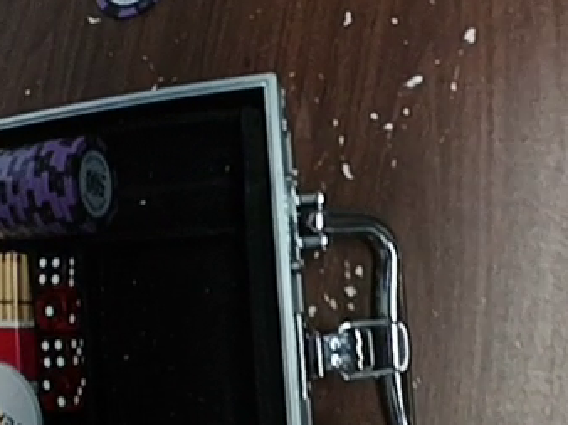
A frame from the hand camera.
silver briefcase position in the image	column 283, row 251
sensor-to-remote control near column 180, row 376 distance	No remote control in this image
